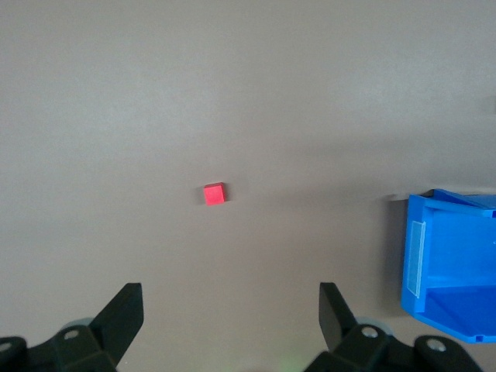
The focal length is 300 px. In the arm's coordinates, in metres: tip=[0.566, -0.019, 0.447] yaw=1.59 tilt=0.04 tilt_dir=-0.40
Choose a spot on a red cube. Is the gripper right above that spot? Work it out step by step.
Red cube: at (214, 191)
Where the gripper would land: (249, 192)
Gap right in the image ≈ -0.066 m
Gap up in the image ≈ 0.008 m
Image right, in the arm's axes = (cos(yaw), sin(yaw)) = (cos(1.59), sin(1.59)) = (-0.019, 1.000)
Image up, in the arm's axes = (-sin(yaw), cos(yaw)) = (-1.000, -0.019)
Move = gap right × image right + gap up × image up = -0.066 × (-0.019, 1.000) + 0.008 × (-1.000, -0.019) = (-0.007, -0.066) m
Target = tip + move = (0.566, -0.019) + (-0.007, -0.066) = (0.559, -0.085) m
Distance to move = √((-0.007)² + (-0.066)²) = 0.066 m
Lined up (within 0.02 m)? 0.066 ≥ 0.02, so no
